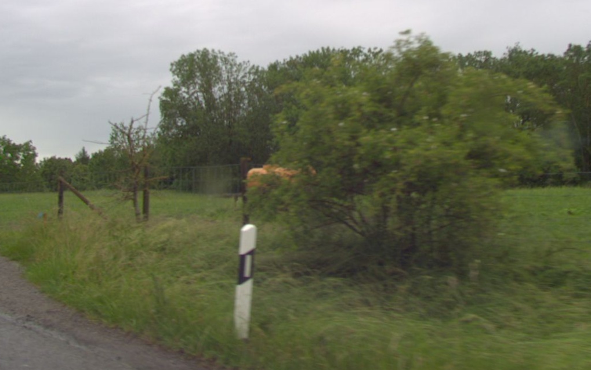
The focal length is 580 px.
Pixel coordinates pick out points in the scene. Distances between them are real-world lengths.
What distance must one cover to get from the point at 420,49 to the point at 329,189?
1703 millimetres

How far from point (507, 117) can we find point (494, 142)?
1377mm

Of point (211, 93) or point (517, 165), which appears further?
point (211, 93)

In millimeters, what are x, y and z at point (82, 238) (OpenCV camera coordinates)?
(-3195, 775, 8609)

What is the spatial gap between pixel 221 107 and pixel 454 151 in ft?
215

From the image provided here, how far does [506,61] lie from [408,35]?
74.7 m

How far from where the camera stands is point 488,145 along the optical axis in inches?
189

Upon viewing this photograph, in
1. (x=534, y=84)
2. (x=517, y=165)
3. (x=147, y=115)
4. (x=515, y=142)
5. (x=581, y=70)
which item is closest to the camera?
(x=515, y=142)

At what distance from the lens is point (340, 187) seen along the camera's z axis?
18.8ft

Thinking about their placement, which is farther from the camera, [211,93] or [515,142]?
[211,93]

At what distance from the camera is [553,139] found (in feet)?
19.1

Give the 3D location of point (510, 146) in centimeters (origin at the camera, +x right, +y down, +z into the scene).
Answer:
(179, -31, 489)

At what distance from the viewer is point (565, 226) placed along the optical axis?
5.42 meters

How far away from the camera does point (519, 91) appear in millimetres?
5655

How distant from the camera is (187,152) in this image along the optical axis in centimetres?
7237

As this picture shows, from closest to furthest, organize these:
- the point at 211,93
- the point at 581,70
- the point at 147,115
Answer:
the point at 147,115
the point at 581,70
the point at 211,93

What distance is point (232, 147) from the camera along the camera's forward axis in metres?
71.3

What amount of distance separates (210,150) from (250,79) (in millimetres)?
13758

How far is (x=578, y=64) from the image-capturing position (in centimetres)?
6690

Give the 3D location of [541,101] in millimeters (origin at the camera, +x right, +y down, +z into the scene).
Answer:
(2325, -771, 5543)

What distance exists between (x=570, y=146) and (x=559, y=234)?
2.96 ft

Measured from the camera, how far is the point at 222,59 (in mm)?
73129

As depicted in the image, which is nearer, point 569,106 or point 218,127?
point 569,106
